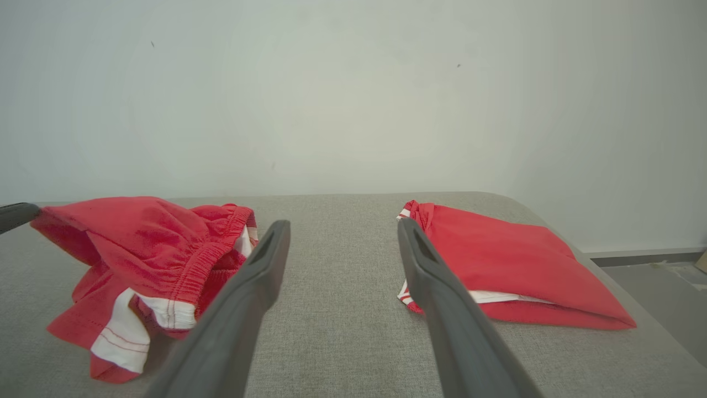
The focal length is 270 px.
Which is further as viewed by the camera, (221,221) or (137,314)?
(221,221)

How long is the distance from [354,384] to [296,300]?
0.306 ft

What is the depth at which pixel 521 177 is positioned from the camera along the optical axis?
62.7 centimetres

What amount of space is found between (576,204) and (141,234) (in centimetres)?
86.2

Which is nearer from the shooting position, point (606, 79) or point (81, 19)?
point (81, 19)

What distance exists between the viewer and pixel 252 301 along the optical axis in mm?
76

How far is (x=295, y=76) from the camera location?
0.508 meters

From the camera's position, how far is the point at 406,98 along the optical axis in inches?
21.11

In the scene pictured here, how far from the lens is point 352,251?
0.324m

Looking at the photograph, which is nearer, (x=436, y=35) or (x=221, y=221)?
(x=221, y=221)

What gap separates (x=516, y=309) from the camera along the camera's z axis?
0.245 metres

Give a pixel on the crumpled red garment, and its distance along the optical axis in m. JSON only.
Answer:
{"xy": [138, 238], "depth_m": 0.191}

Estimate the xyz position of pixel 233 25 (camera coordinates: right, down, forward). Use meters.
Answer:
(-0.211, -0.341, 0.465)

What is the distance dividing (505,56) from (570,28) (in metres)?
0.129

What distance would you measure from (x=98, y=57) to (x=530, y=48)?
0.807m

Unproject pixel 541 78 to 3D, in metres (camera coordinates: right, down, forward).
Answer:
(0.372, -0.282, 0.525)

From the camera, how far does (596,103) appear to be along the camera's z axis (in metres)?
0.550

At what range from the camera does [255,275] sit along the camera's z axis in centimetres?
8.2
